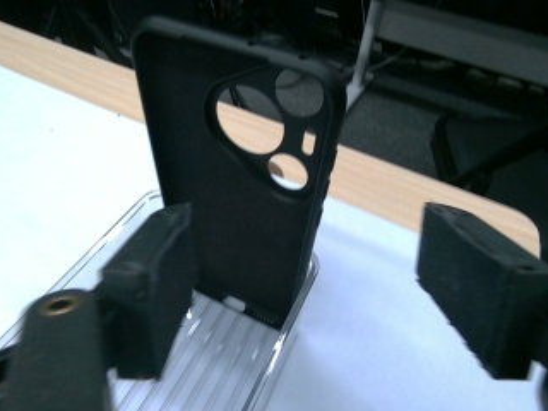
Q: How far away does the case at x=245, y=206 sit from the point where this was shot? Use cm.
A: 16.6
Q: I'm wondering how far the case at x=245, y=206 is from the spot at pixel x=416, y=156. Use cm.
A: 134.7
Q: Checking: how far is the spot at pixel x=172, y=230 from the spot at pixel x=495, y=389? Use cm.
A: 22.2
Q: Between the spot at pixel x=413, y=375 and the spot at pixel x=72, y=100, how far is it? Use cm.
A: 39.0
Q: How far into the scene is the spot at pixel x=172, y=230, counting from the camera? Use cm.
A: 8.5
